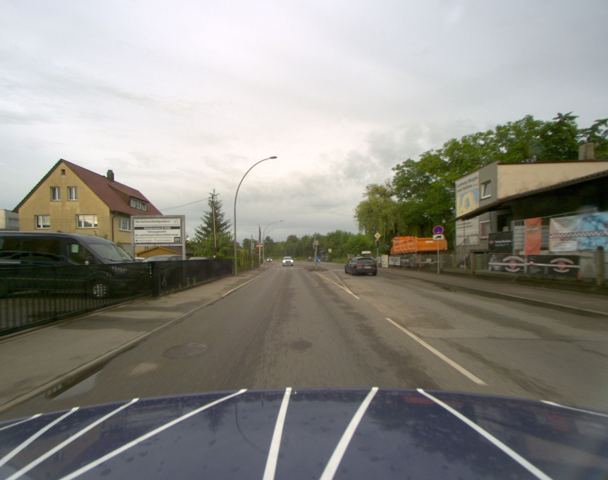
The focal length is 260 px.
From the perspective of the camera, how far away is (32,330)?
4.84 metres

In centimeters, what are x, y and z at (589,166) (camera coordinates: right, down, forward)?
(2066, -520, 2033)

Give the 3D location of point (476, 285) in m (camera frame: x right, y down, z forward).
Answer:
(8.45, 2.27, 12.98)

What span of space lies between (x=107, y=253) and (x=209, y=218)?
1968cm

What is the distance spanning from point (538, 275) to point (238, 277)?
55.7 feet

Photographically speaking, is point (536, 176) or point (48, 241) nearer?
point (48, 241)

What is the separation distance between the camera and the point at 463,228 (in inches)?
954

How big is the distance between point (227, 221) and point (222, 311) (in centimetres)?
2369

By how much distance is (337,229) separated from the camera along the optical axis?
73904 millimetres

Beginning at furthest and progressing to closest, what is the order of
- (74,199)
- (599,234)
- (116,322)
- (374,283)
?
(74,199) → (374,283) → (599,234) → (116,322)

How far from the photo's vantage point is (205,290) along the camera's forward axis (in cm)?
1212

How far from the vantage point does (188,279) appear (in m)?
11.8

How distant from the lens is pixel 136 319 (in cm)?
666

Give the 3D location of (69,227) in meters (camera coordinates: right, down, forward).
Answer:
(-23.06, -1.19, 23.94)

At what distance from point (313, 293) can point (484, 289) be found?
298 inches

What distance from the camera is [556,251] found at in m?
11.2

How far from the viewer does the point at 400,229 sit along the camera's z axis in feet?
114

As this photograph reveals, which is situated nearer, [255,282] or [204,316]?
[204,316]

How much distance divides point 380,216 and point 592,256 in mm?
24403

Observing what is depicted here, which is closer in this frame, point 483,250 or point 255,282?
point 255,282

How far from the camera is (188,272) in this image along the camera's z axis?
38.8 ft

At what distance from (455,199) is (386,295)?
25223mm

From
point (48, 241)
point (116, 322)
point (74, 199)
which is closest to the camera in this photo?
point (116, 322)
